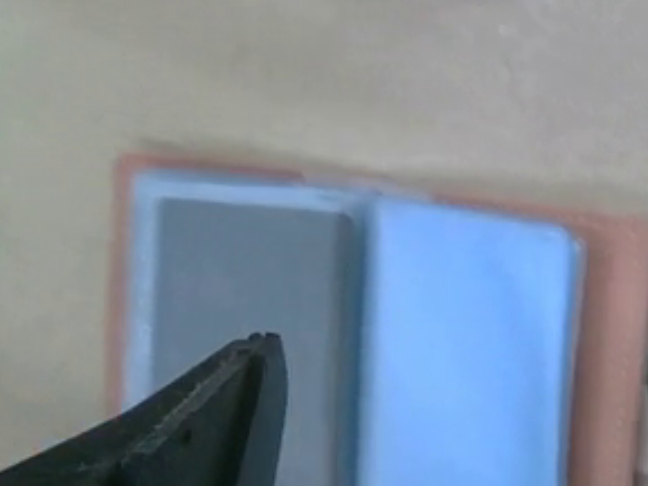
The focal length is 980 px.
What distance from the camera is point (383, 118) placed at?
0.865ft

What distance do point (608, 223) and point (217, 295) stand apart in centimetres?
10.4

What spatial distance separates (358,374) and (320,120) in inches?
2.75

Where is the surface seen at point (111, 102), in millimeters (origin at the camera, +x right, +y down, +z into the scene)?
(-63, -43, 306)

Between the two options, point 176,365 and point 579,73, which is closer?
point 579,73

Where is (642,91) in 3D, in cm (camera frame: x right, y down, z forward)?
(7.8, -3.7, 22.9)

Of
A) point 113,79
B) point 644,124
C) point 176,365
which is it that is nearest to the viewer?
point 644,124

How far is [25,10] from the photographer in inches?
12.52

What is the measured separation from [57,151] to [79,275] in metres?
0.04

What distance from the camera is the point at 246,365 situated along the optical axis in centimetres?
12.9

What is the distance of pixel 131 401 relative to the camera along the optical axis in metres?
0.28

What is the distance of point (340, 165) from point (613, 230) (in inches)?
3.05

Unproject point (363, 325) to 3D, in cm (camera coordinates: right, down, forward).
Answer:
(1.1, 2.1, 25.9)

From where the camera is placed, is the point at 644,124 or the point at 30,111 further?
the point at 30,111

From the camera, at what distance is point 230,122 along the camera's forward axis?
287 millimetres

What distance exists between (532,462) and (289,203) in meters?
0.09

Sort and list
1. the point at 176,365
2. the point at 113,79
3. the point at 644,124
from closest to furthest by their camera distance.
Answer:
the point at 644,124
the point at 176,365
the point at 113,79

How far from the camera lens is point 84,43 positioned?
12.15 inches

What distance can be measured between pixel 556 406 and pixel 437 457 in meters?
0.04

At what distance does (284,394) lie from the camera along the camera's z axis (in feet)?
0.48

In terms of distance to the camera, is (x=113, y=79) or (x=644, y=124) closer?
(x=644, y=124)

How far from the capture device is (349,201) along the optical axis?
0.26 metres

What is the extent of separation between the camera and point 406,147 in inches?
10.30
